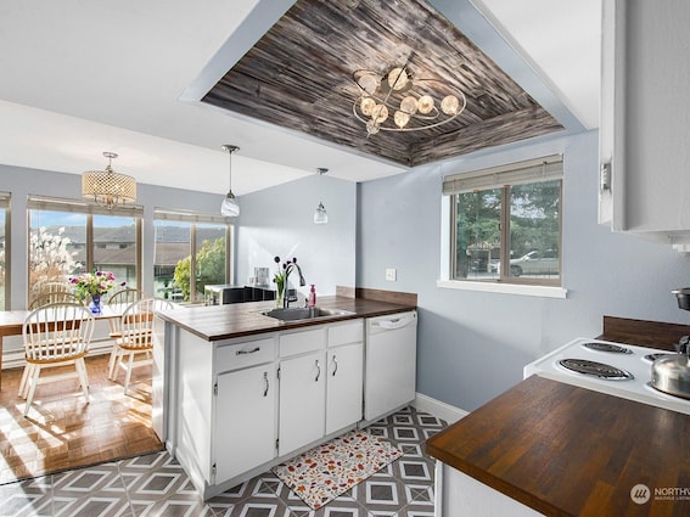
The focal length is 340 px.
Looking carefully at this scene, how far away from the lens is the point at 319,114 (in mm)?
2161

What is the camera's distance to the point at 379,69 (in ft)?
5.59

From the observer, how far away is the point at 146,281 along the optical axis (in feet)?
15.9

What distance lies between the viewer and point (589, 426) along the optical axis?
36.6 inches

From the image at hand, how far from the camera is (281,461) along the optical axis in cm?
212

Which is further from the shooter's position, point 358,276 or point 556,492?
point 358,276

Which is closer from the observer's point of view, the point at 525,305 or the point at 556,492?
the point at 556,492

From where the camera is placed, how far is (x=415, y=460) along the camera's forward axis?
223cm

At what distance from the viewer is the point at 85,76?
145 centimetres

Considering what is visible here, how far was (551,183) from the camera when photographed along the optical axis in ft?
7.63

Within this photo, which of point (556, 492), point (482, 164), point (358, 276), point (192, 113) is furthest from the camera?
point (358, 276)

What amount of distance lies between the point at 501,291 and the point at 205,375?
2.00 meters

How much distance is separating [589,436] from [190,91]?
6.46ft

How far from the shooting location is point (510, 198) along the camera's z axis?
251cm

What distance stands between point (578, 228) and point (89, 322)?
13.0ft

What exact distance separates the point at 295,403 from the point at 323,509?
577mm

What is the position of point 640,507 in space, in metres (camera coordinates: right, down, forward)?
(0.53, 0.45, 0.62)

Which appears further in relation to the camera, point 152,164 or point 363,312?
point 152,164

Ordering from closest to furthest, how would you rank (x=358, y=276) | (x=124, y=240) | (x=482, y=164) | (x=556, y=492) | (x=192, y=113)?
(x=556, y=492), (x=192, y=113), (x=482, y=164), (x=358, y=276), (x=124, y=240)

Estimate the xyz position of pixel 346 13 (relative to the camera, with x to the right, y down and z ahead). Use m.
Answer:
(0.00, -0.94, 1.31)

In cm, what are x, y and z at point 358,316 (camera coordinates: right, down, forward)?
(10, 42, 248)

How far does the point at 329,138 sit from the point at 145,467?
239cm

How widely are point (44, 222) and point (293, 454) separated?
14.1ft
